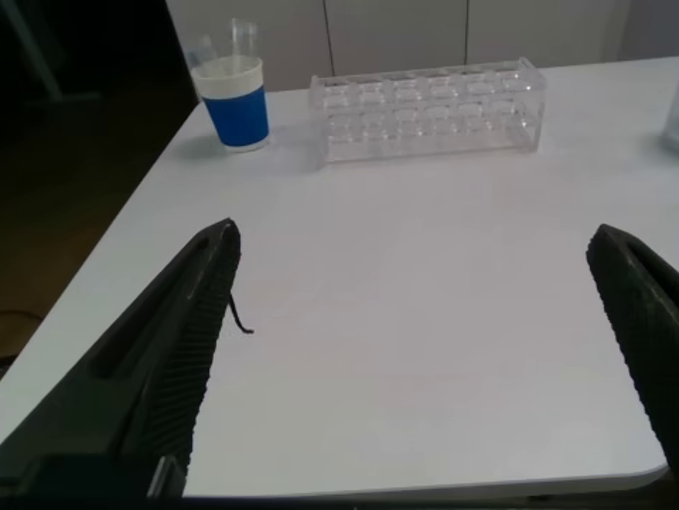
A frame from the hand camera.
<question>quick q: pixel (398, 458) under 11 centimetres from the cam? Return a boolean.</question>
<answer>False</answer>
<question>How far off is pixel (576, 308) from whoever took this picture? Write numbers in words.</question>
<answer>Thirty-one centimetres.</answer>
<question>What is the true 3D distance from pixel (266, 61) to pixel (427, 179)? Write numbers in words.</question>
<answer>One hundred three centimetres.</answer>
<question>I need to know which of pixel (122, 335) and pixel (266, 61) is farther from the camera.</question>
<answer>Pixel (266, 61).</answer>
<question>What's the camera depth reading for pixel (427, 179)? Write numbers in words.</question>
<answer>Forty-five centimetres.</answer>
